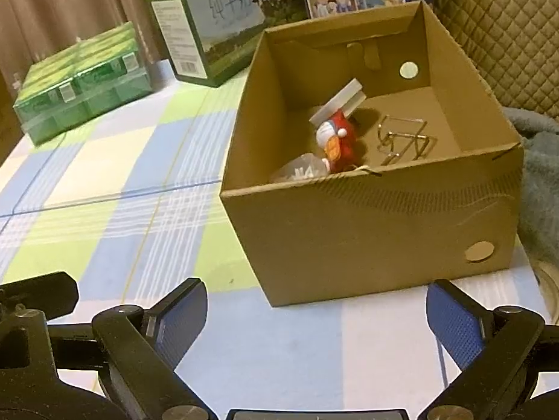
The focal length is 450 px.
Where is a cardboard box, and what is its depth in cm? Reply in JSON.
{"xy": [367, 226], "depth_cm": 32.3}
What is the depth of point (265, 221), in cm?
32.0
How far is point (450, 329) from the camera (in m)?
0.11
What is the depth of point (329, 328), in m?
0.36
